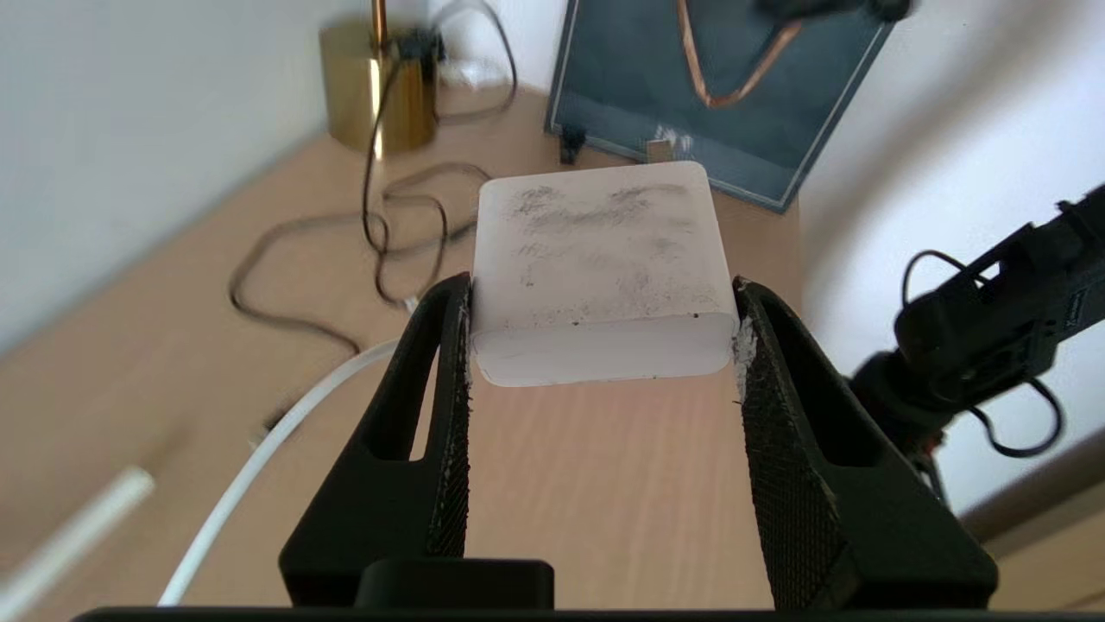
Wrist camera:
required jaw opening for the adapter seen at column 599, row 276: 6 centimetres
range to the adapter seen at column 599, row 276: 12 centimetres
